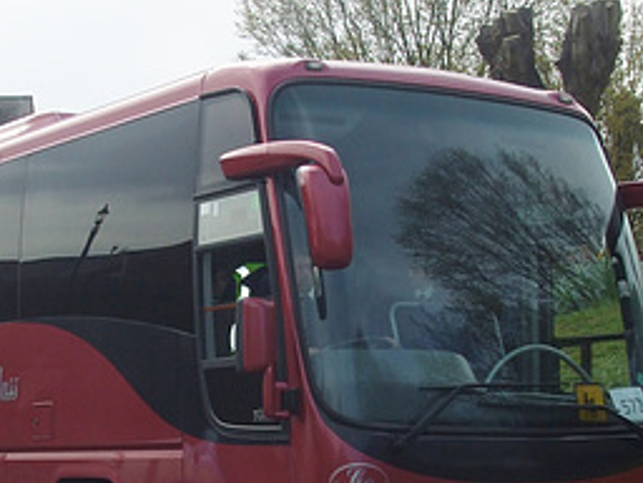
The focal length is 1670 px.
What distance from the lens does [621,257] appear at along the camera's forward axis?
402 inches

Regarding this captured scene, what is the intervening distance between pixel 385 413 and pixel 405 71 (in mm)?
2198

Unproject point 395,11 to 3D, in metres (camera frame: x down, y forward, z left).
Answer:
(-6.29, 46.87, -2.00)

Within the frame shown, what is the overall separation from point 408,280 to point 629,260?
176 cm

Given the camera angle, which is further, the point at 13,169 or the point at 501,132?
the point at 13,169

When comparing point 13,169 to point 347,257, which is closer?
point 347,257

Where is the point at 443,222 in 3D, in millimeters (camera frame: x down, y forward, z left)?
(-101, 9458, -676)

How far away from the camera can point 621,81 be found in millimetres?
46270

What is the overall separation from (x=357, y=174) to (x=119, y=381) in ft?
7.12

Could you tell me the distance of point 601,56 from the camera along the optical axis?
2325cm

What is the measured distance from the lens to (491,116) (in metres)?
10.1

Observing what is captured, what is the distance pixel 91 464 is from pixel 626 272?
3.53 m

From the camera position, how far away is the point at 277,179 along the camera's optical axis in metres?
9.17

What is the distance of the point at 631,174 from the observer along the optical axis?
45.3 m

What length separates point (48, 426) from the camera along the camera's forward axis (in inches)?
439

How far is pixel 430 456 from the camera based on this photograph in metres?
8.78

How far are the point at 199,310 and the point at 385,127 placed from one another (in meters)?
1.50

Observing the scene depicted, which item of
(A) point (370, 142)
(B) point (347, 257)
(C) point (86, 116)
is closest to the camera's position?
(B) point (347, 257)

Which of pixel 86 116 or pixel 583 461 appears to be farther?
pixel 86 116

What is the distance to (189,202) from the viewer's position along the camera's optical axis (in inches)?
393

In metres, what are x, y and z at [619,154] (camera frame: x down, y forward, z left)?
(-2.21, 44.45, -7.67)

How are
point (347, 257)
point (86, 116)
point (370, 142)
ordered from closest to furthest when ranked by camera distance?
point (347, 257) → point (370, 142) → point (86, 116)

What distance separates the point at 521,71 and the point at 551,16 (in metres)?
24.7
